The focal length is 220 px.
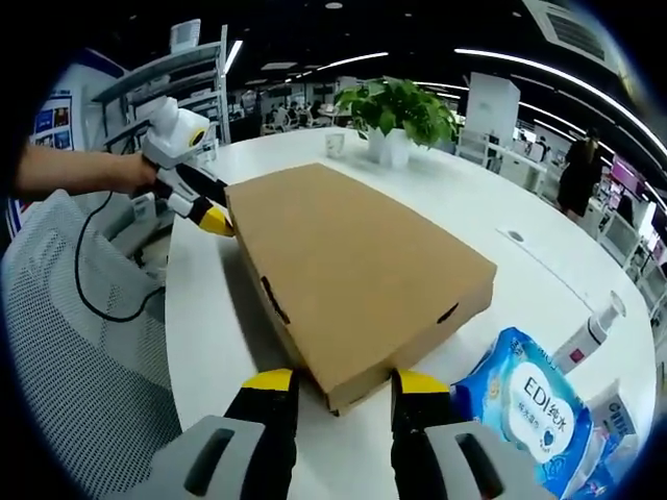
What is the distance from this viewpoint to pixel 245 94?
12.794ft

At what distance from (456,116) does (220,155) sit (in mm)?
5590

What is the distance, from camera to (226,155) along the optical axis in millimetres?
866

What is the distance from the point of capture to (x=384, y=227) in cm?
17.7

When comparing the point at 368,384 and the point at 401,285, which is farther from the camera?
the point at 401,285

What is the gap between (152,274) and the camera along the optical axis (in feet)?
4.05

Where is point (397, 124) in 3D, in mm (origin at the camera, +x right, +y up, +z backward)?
(150, 396, -504)

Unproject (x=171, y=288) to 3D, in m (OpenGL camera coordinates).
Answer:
(-0.240, -0.028, -0.240)

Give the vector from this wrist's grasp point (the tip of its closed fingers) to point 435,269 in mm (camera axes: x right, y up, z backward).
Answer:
(50, 54, -12)

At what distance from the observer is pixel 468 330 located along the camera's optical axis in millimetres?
205

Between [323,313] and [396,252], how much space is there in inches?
2.76

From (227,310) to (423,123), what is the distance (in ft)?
2.11

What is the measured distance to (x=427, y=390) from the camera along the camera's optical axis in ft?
0.26

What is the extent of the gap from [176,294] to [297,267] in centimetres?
21.7

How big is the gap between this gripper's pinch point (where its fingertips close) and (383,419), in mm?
71

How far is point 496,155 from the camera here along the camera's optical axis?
7.823 ft

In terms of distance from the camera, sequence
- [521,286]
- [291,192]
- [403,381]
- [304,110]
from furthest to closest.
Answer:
1. [304,110]
2. [521,286]
3. [291,192]
4. [403,381]

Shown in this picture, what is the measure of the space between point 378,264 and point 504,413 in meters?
0.15

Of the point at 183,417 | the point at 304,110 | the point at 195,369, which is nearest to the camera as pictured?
the point at 183,417

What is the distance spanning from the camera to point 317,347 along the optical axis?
9.9cm

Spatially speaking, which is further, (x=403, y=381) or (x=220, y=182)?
(x=220, y=182)

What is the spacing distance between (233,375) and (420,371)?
0.555 ft

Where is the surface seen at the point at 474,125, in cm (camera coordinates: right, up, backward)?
(304.3, 329.6, -365.1)

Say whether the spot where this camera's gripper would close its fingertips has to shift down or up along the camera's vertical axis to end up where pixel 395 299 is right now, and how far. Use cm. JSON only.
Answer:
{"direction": "up", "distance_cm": 3.8}

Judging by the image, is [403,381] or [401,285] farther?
[401,285]

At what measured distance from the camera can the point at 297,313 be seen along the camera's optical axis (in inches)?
4.51

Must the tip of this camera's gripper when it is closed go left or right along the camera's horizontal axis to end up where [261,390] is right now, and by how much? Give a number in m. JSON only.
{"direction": "left", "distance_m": 0.046}
